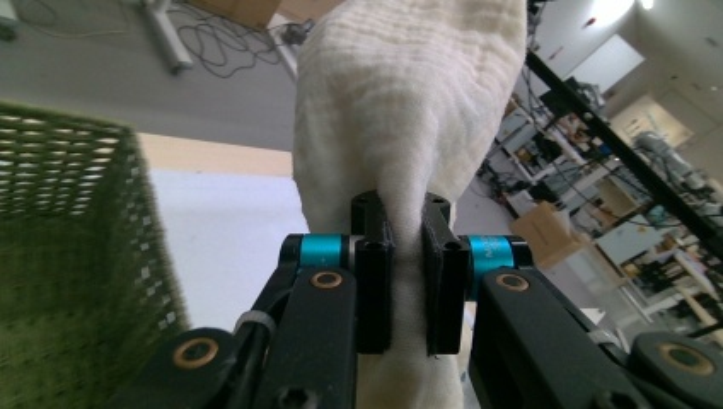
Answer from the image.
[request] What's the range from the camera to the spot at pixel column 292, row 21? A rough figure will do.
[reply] About 9 feet.
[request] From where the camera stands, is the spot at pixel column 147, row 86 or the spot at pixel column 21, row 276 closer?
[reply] The spot at pixel column 21, row 276.
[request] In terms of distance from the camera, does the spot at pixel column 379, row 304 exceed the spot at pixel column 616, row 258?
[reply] No.
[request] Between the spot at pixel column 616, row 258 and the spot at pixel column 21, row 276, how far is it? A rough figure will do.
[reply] About 17 feet.
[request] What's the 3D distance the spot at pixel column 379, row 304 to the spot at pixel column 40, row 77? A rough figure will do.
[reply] About 5 feet.
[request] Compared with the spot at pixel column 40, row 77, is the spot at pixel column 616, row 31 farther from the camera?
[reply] Yes.
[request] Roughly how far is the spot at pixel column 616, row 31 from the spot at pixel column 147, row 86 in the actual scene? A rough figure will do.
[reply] About 17 feet.
